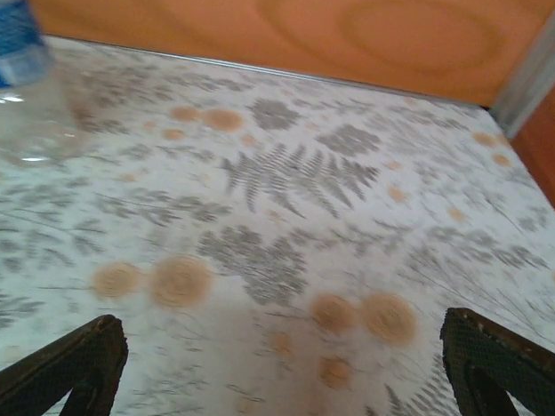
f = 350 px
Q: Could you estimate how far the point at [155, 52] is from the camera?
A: 0.491 m
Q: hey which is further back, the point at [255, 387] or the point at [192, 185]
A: the point at [192, 185]
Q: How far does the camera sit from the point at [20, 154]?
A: 0.288 m
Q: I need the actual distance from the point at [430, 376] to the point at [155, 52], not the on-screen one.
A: 0.507 m
